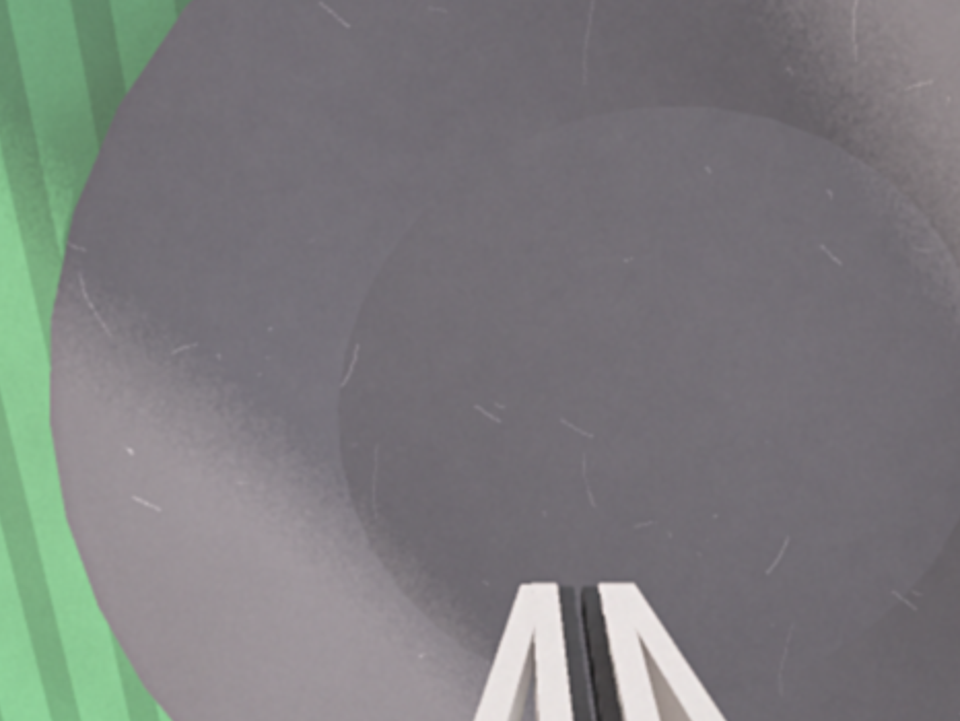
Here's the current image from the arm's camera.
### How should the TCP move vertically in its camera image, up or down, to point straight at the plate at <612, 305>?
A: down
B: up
B

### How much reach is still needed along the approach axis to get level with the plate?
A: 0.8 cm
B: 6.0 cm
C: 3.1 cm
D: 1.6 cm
B

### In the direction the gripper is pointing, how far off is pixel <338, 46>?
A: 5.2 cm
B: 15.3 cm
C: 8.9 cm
A

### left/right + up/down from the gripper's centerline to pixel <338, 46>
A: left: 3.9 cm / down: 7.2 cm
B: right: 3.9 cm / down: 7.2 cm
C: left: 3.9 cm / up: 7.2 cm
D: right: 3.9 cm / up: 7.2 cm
C

